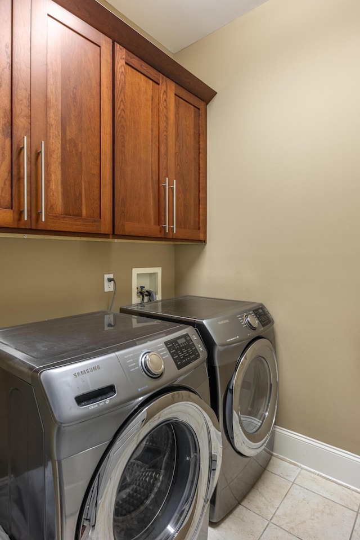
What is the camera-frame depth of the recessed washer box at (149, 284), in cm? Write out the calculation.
Edges: (140, 267), (140, 303)
True size across the view ≈ 25.2 cm
Apparent size = 303 - 267 = 36 px
Focal length ≈ 310 px
Depth = focal length · true size / apparent size = 310 · 25.2 / 36 = 217.0 cm
